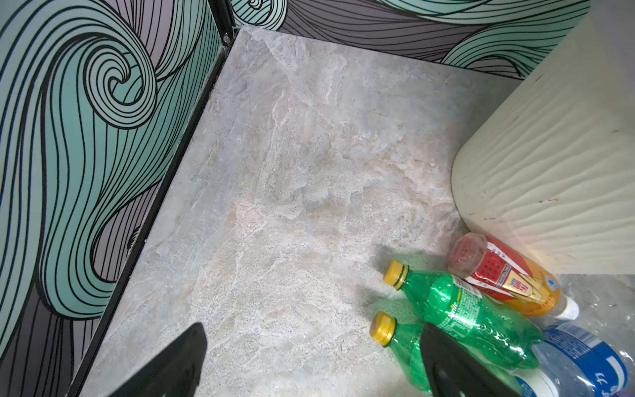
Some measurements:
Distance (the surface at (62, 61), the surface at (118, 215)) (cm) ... 18
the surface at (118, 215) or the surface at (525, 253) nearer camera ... surface at (525, 253)
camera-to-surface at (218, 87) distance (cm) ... 39
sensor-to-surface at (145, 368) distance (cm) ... 7
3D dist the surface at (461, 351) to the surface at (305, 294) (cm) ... 23
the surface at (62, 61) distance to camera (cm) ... 23
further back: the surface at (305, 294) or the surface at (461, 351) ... surface at (305, 294)
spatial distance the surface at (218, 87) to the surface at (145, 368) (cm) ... 42
